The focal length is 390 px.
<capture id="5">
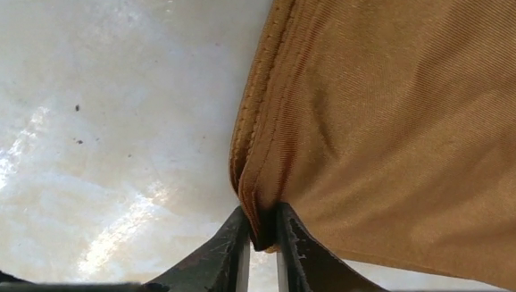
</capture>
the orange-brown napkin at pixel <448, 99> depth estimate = 4.9 in
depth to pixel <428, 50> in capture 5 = 4.6 in
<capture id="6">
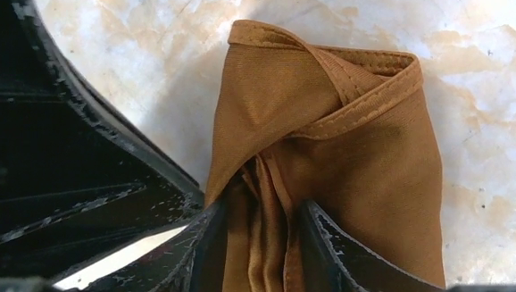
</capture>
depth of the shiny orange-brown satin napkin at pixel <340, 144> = 5.2 in
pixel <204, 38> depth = 6.9 in
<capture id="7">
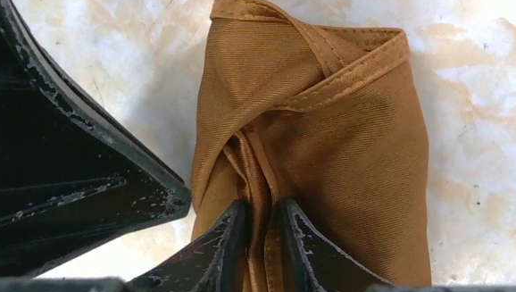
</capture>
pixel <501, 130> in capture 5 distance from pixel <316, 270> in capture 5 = 3.8 in
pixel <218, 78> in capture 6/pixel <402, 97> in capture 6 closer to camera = Pixel <402, 97> in capture 6
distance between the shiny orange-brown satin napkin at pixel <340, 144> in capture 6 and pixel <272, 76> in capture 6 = 1.3 in
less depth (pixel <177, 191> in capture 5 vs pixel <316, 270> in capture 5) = Pixel <316, 270> in capture 5
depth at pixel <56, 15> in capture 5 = 4.1 in
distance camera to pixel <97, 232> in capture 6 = 5.1 in
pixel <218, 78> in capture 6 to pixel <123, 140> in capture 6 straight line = 2.5 in
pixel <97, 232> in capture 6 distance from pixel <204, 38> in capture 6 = 3.7 in
